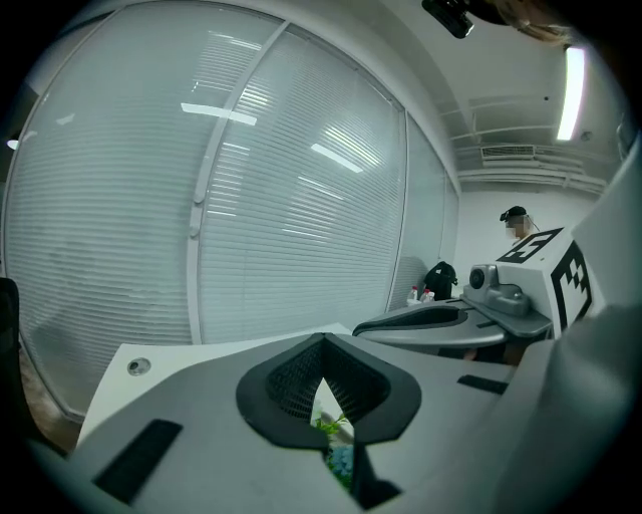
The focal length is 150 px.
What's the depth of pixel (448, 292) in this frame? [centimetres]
105.1 cm or so.

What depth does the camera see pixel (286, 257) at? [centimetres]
Depth: 58.1 cm.

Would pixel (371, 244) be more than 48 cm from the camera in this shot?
Yes.

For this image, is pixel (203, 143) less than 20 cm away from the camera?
No.

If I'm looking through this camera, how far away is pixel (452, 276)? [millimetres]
1082 mm, roughly.

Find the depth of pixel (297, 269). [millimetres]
Roughly 616 mm.

